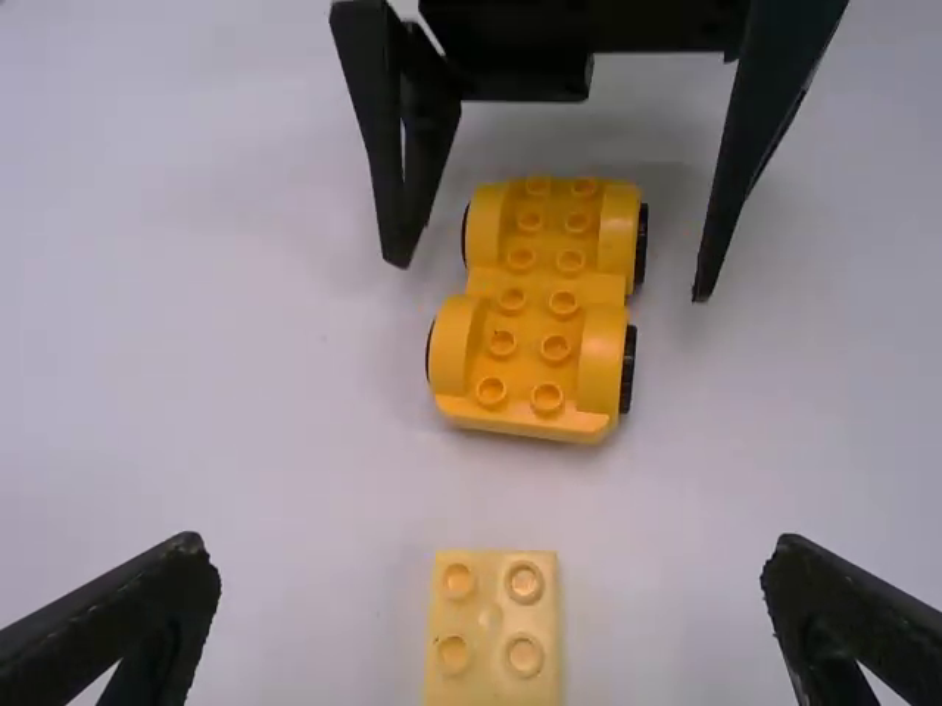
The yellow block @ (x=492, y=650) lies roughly 2.0 inches from the fingertips.
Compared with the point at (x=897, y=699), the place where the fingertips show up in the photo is higher.
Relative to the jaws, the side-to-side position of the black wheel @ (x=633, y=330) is 1.7 inches to the right.
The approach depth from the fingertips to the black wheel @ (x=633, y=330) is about 3.2 inches.
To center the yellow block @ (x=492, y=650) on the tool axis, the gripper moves 0.1 inches to the right and 1.9 inches down.
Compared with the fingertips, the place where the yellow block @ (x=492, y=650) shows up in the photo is lower.
